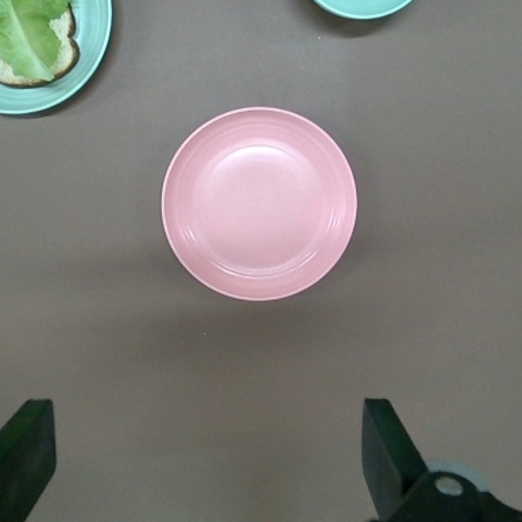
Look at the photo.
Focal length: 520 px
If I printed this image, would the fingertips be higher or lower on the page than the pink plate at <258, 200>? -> In the image, the fingertips appear lower than the pink plate at <258, 200>.
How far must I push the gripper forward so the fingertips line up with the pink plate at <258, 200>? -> 39.5 centimetres or so.
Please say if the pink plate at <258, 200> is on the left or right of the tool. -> Should be right.
